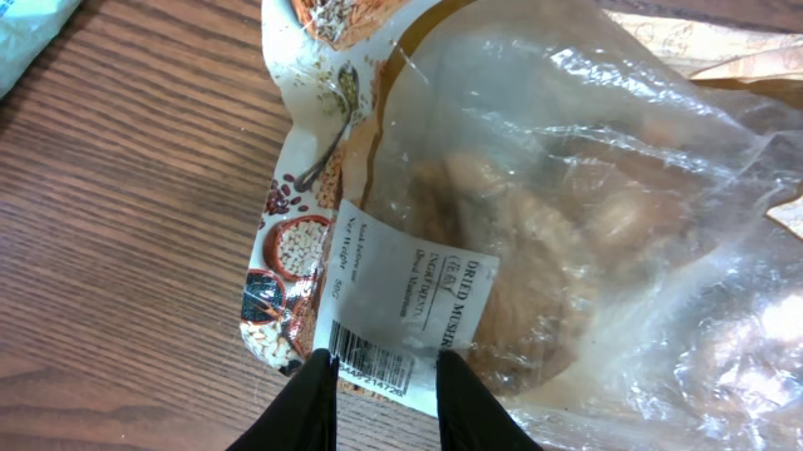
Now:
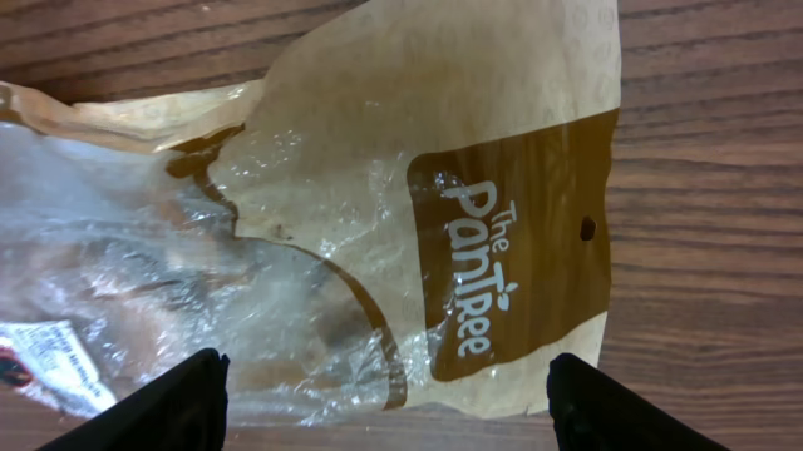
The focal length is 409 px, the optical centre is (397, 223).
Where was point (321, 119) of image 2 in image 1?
out of view
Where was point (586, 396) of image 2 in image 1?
on the gripper
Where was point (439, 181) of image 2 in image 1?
out of view
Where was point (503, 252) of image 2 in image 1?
out of view
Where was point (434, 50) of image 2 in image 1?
out of view
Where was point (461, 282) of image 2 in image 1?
out of view
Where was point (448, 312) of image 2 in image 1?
out of view
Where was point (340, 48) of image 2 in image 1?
out of view
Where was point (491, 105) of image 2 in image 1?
out of view
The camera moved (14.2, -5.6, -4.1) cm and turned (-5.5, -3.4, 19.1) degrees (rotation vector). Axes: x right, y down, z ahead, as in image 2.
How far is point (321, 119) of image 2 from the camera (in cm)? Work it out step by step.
Match in image 1: out of view, so can't triangulate
Estimated depth ≈ 12.3 cm
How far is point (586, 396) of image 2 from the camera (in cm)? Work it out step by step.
Match in image 1: it moves with the camera, so can't triangulate
Estimated depth ≈ 7.9 cm
